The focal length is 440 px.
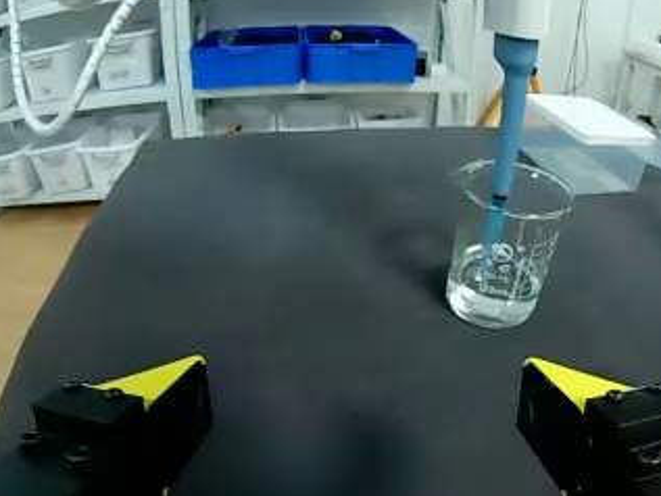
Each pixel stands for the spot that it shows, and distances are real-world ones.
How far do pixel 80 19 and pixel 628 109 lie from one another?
9.970ft

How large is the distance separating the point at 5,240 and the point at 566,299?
2.146m

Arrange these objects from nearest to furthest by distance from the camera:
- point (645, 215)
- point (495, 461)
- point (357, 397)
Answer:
point (495, 461)
point (357, 397)
point (645, 215)

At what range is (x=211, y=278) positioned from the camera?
0.944ft

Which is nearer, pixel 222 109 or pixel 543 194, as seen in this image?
pixel 543 194

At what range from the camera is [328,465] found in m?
0.178

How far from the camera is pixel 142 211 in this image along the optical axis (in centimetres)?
35.8

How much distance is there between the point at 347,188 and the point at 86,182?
5.618ft

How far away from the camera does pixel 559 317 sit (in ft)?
0.812

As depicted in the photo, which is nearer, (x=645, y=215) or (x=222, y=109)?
(x=645, y=215)

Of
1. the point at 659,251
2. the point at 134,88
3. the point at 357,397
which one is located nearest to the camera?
the point at 357,397

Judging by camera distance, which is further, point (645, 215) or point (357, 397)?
point (645, 215)

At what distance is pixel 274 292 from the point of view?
27.6 centimetres

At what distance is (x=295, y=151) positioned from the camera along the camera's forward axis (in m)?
0.462

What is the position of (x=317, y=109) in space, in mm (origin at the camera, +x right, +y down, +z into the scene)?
(-60, -603, 1857)

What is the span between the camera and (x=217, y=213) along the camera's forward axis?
0.356 m

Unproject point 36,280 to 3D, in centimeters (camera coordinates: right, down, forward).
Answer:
(-114.0, 14.9, 142.7)

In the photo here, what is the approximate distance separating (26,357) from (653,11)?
3116 mm

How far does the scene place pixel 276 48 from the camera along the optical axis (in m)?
1.436

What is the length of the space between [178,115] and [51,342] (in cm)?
155.8

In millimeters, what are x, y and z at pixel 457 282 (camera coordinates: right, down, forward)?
(73, 20, 246)

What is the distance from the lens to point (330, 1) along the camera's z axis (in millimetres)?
1878

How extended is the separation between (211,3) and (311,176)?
1.856 metres
